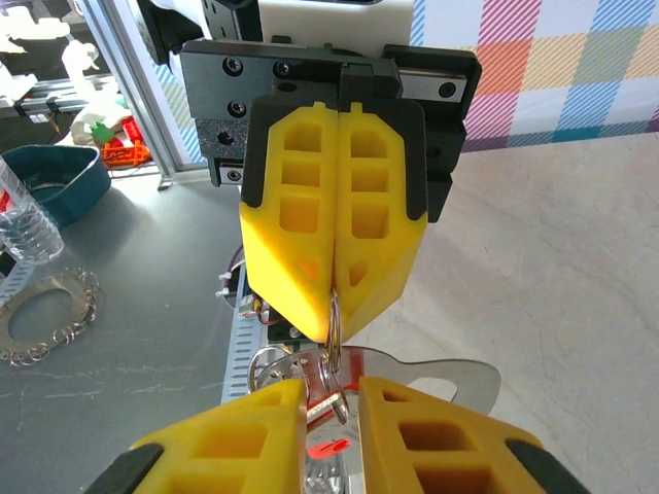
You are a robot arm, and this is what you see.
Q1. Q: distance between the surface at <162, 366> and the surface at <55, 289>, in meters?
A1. Around 0.243 meters.

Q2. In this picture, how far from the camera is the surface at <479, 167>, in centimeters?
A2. Around 68.7 centimeters.

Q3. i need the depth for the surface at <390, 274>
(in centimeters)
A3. Around 10.3 centimeters.

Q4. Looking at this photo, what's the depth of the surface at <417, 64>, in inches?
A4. Around 5.5 inches.

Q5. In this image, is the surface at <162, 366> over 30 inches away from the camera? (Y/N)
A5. N.

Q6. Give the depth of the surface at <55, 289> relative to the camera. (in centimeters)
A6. Around 59.4 centimeters.

